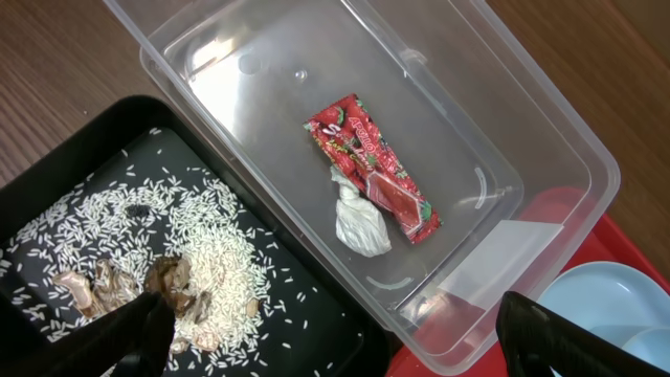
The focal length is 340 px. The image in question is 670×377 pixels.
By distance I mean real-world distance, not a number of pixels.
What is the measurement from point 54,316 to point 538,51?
490mm

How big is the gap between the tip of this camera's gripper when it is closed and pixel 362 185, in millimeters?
181

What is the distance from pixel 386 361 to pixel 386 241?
0.095m

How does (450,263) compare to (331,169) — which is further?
(450,263)

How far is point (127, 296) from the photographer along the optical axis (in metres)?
0.248

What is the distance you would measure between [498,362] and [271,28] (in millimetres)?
357

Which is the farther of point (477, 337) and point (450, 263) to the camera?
point (450, 263)

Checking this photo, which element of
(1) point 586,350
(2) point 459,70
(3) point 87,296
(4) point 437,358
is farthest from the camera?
(2) point 459,70

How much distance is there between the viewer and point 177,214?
0.265 m

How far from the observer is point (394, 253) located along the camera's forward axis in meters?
0.291

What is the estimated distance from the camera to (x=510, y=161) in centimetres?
31.0

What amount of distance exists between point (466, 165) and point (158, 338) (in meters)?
0.289

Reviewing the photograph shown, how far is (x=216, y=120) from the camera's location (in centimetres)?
26.5

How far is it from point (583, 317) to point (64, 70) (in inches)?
19.68

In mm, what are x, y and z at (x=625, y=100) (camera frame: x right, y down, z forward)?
(314, -97, 364)

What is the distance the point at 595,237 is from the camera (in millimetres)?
331

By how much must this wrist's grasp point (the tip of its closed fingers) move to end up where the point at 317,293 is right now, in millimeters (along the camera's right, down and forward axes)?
(-14, 51, 182)

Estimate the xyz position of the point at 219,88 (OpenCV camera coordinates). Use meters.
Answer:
(-0.099, -0.085, 0.286)

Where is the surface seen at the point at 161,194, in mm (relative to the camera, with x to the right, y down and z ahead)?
(-137, 4, 266)

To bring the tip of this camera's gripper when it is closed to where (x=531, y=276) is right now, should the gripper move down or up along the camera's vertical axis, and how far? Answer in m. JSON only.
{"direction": "down", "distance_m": 0.020}

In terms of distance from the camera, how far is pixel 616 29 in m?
0.373

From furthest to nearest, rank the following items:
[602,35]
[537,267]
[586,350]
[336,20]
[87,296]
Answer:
[602,35]
[336,20]
[87,296]
[537,267]
[586,350]

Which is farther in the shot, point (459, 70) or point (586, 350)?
point (459, 70)

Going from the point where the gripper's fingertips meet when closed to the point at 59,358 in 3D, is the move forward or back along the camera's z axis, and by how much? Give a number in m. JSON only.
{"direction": "back", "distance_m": 0.035}

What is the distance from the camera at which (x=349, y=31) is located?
314 mm

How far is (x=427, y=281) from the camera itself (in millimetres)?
293

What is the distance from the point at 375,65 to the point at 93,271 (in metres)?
0.286
